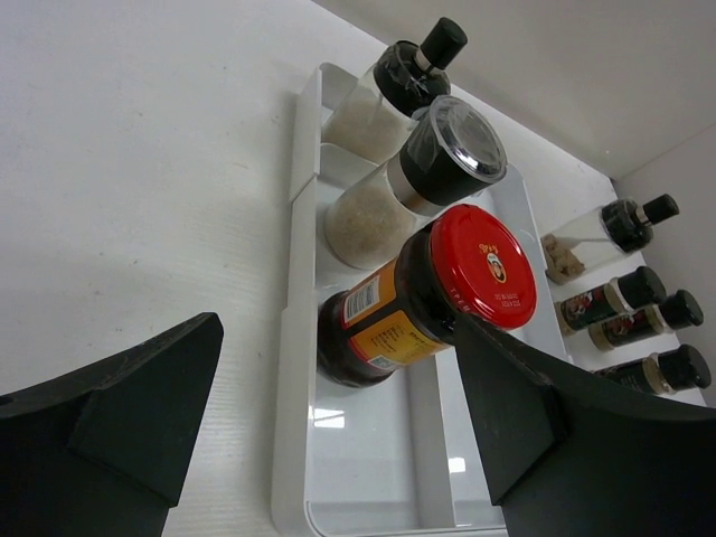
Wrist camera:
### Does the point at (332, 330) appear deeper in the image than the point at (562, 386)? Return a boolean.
true

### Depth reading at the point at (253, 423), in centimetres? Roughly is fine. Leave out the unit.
25

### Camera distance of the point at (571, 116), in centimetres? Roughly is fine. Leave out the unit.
69

